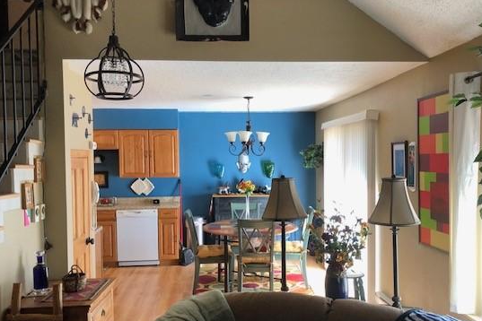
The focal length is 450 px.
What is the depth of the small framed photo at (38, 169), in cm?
316.4
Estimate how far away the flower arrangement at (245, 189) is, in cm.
703.5
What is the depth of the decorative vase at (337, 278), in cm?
287.9
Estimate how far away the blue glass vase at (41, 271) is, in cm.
303.1
